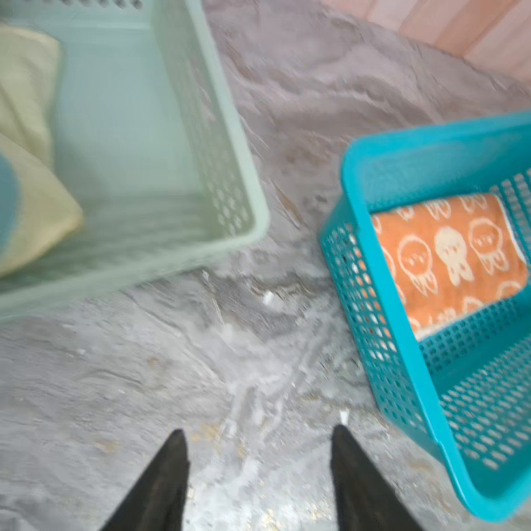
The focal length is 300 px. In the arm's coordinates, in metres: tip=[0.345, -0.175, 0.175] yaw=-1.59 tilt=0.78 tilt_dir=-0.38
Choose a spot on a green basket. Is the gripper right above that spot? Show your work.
Green basket: pixel (142, 116)
Where the gripper would land: (188, 391)
Gap right in the image ≈ -0.055 m
Gap up in the image ≈ 0.230 m
Image right, in the arm's axes = (cos(yaw), sin(yaw)) = (cos(-1.59), sin(-1.59)) = (-0.019, -1.000)
Image up, in the arm's axes = (-sin(yaw), cos(yaw)) = (1.000, -0.019)
Move = gap right × image right + gap up × image up = -0.055 × (-0.019, -1.000) + 0.230 × (1.000, -0.019) = (0.231, 0.051) m
Target = tip + move = (0.345, -0.175) + (0.231, 0.051) = (0.576, -0.124) m
Distance to move = √(0.231² + 0.051²) = 0.237 m
Lined up (within 0.02 m)? 0.237 ≥ 0.02, so no
